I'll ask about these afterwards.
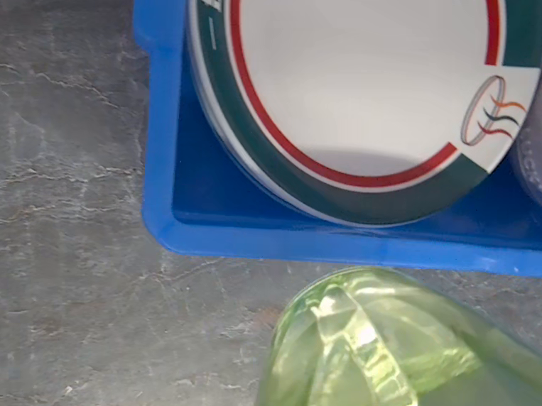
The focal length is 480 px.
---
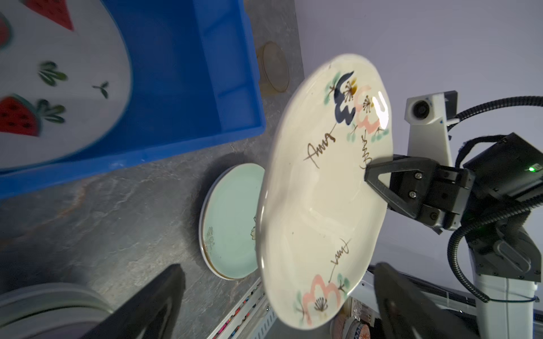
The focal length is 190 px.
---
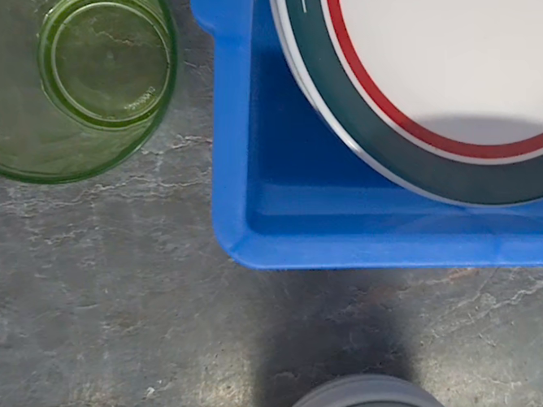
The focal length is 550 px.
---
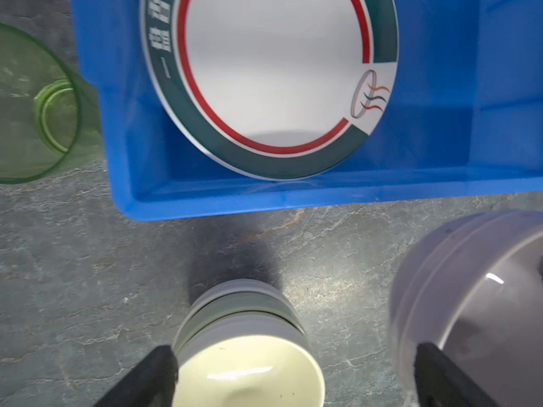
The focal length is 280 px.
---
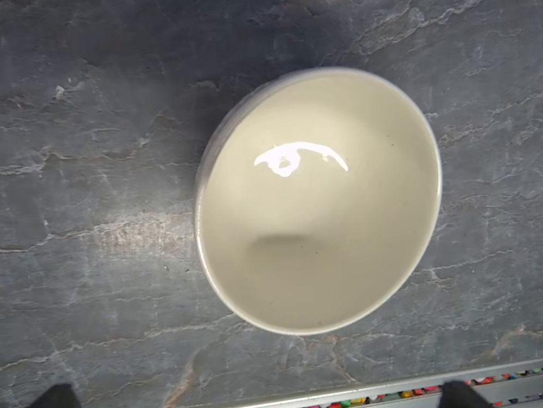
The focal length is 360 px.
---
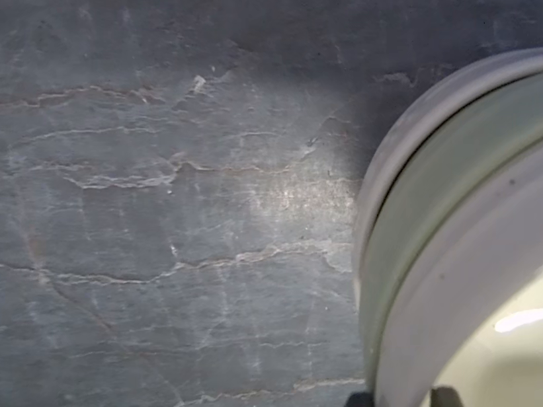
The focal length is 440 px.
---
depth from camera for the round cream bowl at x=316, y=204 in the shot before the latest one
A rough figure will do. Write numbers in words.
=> twenty-three centimetres
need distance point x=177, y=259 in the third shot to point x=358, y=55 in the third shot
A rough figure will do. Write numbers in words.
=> fourteen centimetres
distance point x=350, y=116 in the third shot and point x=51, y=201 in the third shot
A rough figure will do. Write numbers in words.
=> sixteen centimetres
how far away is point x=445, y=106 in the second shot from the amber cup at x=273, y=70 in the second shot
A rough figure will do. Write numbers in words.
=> twenty-five centimetres
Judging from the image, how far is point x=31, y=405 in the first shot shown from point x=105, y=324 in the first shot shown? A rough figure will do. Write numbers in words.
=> six centimetres
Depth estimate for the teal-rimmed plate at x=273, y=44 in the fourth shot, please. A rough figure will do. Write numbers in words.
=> twenty-three centimetres
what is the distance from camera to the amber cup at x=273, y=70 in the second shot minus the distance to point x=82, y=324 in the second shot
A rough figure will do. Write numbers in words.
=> twenty-two centimetres
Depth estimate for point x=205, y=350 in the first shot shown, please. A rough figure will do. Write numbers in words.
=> thirty centimetres
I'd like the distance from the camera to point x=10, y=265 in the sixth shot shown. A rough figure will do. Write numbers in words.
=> twenty-one centimetres
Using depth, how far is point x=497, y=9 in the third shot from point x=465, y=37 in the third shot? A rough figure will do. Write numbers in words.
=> two centimetres
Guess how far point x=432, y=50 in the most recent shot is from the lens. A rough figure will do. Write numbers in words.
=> fifteen centimetres
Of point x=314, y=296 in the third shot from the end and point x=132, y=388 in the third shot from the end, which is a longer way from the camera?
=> point x=314, y=296 in the third shot from the end
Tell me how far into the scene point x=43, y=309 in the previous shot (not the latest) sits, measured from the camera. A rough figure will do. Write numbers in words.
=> twenty centimetres
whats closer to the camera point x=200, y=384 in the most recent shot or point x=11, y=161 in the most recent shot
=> point x=11, y=161 in the most recent shot
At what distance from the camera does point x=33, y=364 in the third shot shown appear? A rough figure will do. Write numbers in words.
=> thirty-one centimetres
